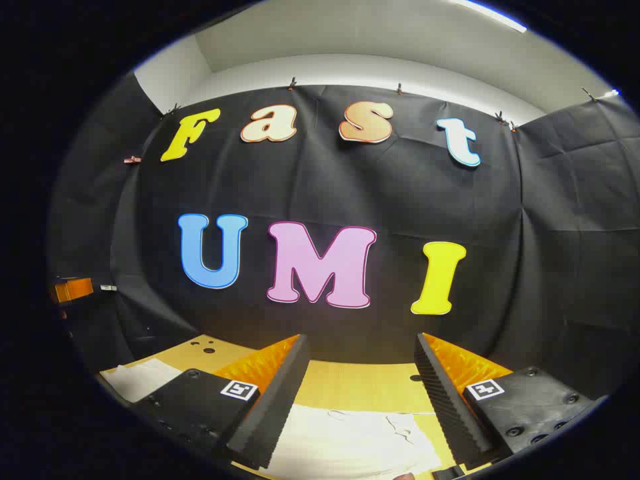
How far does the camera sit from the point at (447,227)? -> 67.7 centimeters.
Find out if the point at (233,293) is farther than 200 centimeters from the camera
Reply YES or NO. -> NO.
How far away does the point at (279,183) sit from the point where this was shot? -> 77.8 centimeters.
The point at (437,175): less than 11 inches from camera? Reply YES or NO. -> NO.
